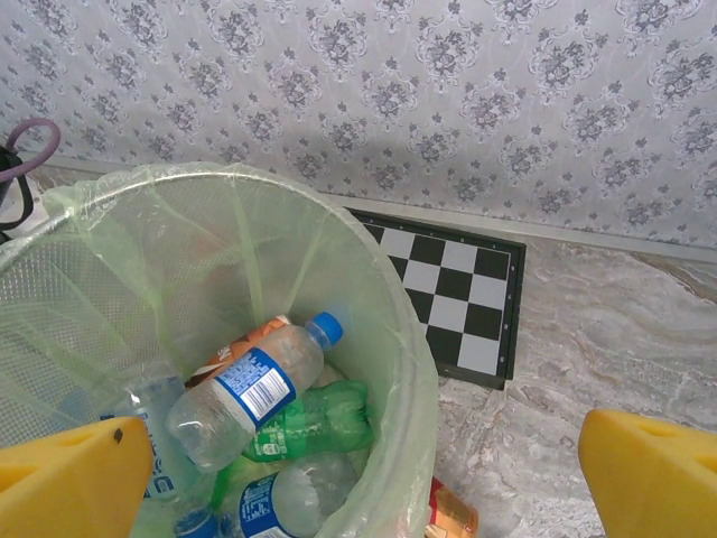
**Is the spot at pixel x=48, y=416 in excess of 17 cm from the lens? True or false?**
True.

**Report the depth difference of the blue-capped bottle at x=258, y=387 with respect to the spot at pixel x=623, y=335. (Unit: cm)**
Roughly -19.2 cm.

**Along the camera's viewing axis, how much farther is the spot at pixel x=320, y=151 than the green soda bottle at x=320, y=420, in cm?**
Roughly 23.4 cm.

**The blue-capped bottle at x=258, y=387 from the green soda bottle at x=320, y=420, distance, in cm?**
Roughly 7.2 cm.

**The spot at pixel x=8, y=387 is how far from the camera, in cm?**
Roughly 26.7 cm.

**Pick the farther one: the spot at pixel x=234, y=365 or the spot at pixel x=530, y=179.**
The spot at pixel x=530, y=179.

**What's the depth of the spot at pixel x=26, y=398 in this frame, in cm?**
Roughly 27.9 cm.

